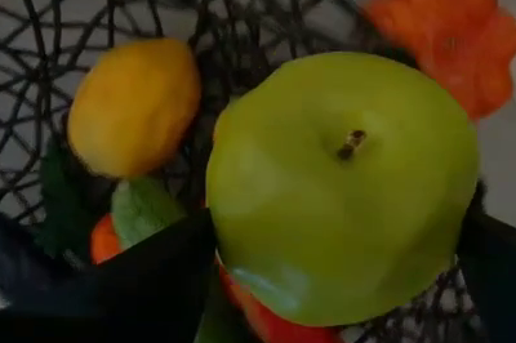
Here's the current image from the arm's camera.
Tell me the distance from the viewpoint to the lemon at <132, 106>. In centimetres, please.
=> 20.0 cm from the camera.
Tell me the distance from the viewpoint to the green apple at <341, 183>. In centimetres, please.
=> 8.9 cm from the camera.
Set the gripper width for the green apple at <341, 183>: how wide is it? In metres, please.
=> 0.064 m wide.
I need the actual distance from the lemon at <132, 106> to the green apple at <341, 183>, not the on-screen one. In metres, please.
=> roughly 0.146 m
